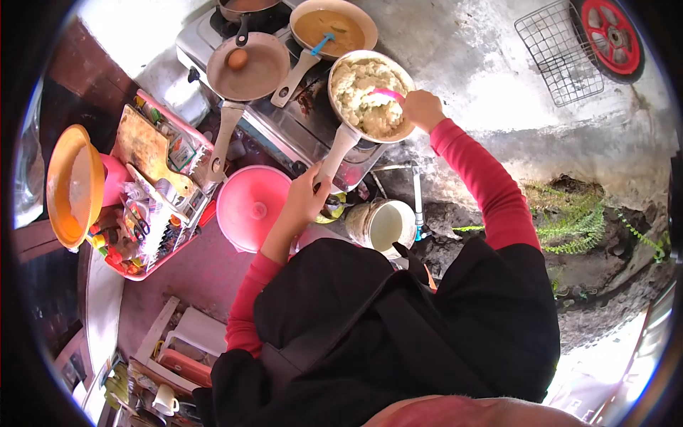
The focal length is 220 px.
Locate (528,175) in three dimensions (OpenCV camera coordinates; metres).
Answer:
(0.686, -0.119, 0.638)

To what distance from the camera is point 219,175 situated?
1.178 ft

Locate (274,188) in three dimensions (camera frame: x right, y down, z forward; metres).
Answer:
(-0.282, -0.068, 0.774)

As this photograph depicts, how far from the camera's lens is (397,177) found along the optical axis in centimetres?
125.8

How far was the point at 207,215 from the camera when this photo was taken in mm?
1054

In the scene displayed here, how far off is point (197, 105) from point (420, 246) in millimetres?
1549

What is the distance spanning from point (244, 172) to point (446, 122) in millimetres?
714

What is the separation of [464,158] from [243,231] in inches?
28.60

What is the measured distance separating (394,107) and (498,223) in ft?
1.211

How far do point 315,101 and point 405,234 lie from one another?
901 millimetres

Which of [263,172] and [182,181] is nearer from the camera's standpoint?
[182,181]

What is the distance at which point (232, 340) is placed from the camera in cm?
25.2

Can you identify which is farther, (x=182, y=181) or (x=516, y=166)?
(x=516, y=166)

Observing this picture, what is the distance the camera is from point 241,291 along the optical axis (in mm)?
310

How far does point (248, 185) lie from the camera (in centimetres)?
76.1

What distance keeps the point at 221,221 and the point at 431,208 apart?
1.064m

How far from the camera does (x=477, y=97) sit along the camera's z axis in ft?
1.880

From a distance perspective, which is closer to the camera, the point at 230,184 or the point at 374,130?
the point at 374,130

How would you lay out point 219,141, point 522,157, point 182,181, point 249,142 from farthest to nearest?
point 249,142, point 522,157, point 182,181, point 219,141

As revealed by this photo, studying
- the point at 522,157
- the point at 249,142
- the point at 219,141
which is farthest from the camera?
the point at 249,142

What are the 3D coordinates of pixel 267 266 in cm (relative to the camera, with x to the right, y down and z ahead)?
(-13.1, 9.4, 32.0)

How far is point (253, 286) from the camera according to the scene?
0.311 metres

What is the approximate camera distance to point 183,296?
0.972 m
